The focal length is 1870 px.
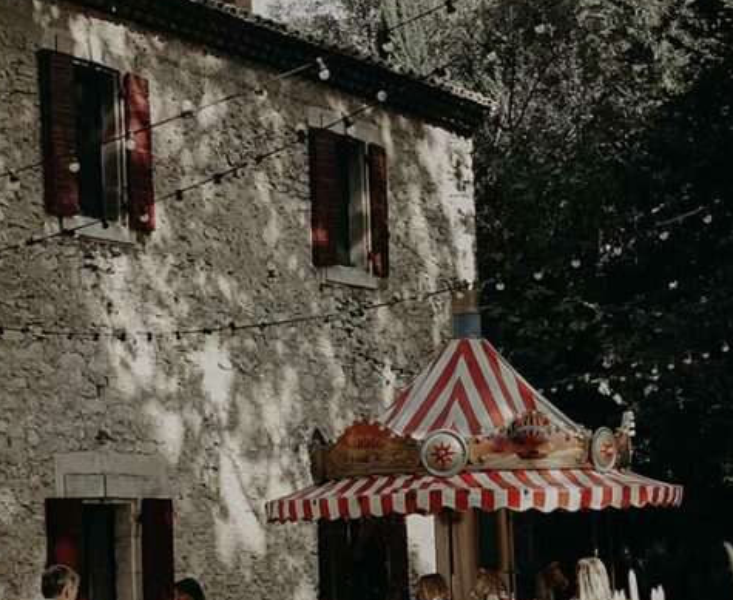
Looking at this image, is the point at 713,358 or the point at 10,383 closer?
the point at 10,383

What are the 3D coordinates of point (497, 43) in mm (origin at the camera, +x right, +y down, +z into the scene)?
(2076, -4028, 29795)

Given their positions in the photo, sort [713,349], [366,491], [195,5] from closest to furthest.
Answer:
[366,491]
[195,5]
[713,349]

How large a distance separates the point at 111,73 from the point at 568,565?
30.3 feet

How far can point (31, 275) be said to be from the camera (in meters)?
15.7

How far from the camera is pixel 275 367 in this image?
60.1 feet

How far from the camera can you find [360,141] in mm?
19633

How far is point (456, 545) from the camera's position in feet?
60.2

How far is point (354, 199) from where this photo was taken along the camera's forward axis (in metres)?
19.6

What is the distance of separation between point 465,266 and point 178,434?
17.7 ft

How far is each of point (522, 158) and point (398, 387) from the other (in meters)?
8.22

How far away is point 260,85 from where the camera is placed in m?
18.3

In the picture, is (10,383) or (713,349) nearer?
(10,383)

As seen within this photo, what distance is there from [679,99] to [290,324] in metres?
6.34

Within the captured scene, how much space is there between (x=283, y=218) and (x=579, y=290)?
720 centimetres

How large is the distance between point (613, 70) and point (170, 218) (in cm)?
1245

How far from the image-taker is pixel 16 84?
15668mm

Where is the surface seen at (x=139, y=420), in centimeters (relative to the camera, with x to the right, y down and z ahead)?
(-198, 106, 1662)

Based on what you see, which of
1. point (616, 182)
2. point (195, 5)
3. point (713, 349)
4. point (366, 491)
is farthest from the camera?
point (616, 182)

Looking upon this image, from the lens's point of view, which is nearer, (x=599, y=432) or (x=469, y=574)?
(x=599, y=432)

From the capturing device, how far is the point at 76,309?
16.0 metres

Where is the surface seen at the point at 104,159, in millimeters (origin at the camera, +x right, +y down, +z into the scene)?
(-2256, -1205, 16626)

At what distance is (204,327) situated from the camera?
57.1ft
